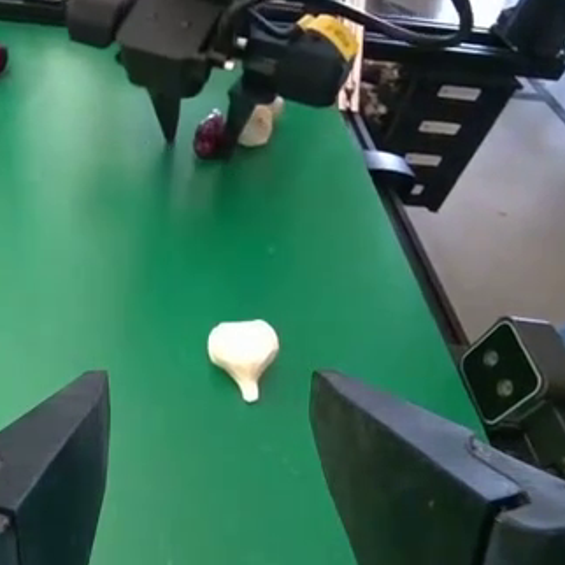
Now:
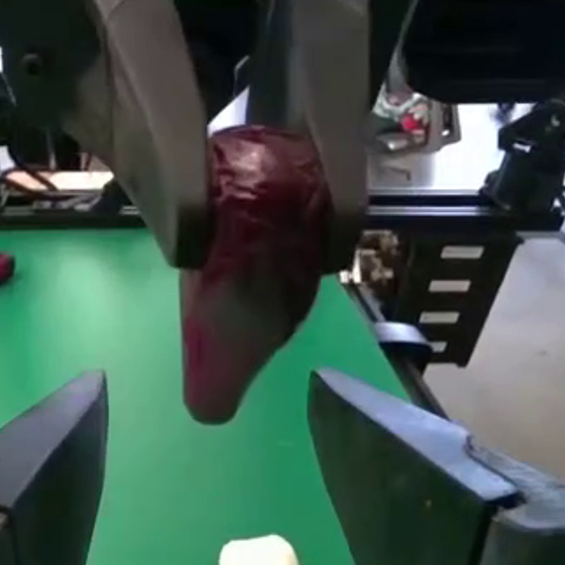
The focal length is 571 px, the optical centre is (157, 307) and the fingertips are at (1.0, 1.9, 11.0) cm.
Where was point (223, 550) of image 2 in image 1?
[213, 330]
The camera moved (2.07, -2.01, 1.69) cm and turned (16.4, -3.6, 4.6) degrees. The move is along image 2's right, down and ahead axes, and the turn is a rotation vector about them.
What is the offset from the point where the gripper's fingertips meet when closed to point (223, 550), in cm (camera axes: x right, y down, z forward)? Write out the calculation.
Match in image 1: (213, 330)
Lens distortion: small
With the camera's turn undone = (213, 330) rotated by (-16.4, 3.6, -4.6) degrees = (262, 495)
Disparity in y = 495 - 550 = -55 px
Pixels from centre = 495 - 307 = 188 px
Depth = (focal length * move down - pixels from centre * move ahead) / disparity = (571 * (-2.01) - 188 * 1.69) / (-55) = (-1147.71 - 317.72) / (-55) = -1465.43 / (-55) = 26.6 cm
Right of the camera = (x - centre x) * depth / focal length = (223 - 157) * 26.6 / 571 = 3.1 cm
Down from the camera = (y - centre y) * depth / focal length = (550 - 307) * 26.6 / 571 = 11.3 cm
From the fingertips = (right, down, depth) - fingertips = (3.1, 11.3, 26.6) - (1.0, 1.9, 11.0) = (2.1, 9.4, 15.6) cm
Between the fingers? no
